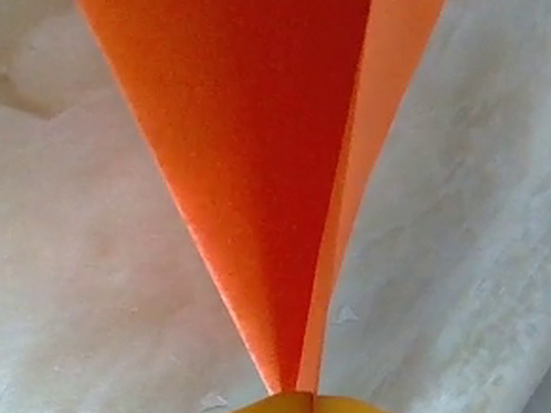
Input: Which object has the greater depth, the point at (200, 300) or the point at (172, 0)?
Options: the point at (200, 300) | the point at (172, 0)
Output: the point at (200, 300)
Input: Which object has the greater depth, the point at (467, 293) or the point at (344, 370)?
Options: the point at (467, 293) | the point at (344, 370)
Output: the point at (467, 293)
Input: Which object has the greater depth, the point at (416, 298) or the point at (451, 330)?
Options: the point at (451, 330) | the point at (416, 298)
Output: the point at (451, 330)
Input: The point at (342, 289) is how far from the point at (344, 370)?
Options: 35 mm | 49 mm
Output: 49 mm
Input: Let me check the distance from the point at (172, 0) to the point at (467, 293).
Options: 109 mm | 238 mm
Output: 238 mm
